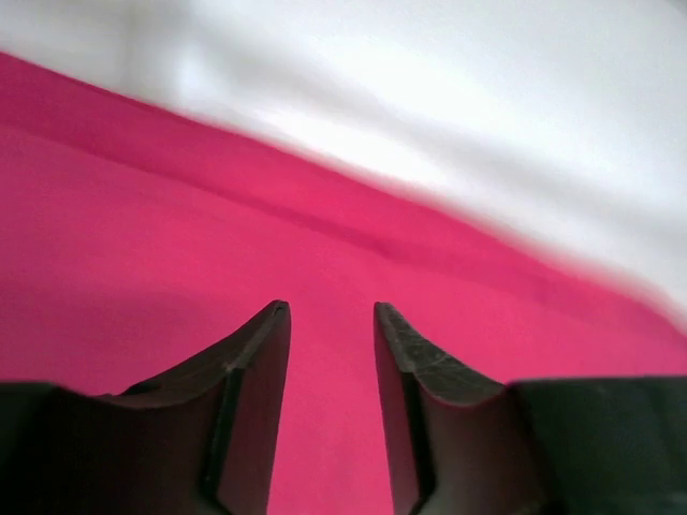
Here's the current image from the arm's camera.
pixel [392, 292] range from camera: 32 centimetres
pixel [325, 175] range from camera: 29 centimetres
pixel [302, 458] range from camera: 30 centimetres
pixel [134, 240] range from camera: 23 centimetres
